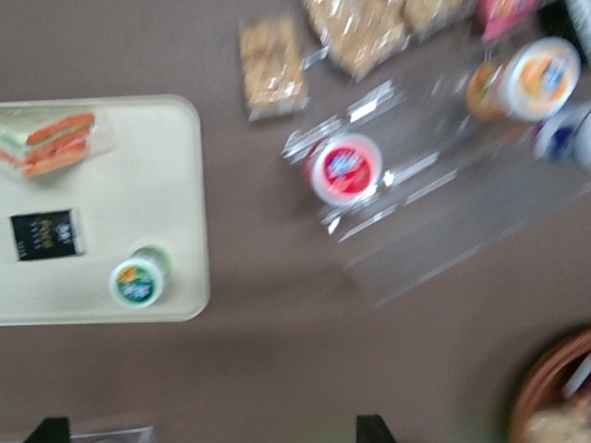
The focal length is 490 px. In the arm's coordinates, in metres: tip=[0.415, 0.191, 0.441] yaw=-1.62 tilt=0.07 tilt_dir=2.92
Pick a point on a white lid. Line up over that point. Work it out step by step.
White lid: pixel (542, 74)
Where the gripper would land: (246, 223)
Gap right in the image ≈ 0.248 m
Gap up in the image ≈ 0.141 m
Image right, in the arm's axes = (cos(yaw), sin(yaw)) = (cos(-1.62), sin(-1.62)) = (-0.049, -0.999)
Image up, in the arm's axes = (-sin(yaw), cos(yaw)) = (0.999, -0.049)
Move = gap right × image right + gap up × image up = 0.248 × (-0.049, -0.999) + 0.141 × (0.999, -0.049) = (0.129, -0.255) m
Target = tip + move = (0.415, 0.191) + (0.129, -0.255) = (0.544, -0.064) m
Distance to move = √(0.129² + (-0.255)²) = 0.286 m
Lined up before the move (within 0.02 m)? 0.286 ≥ 0.02, so no
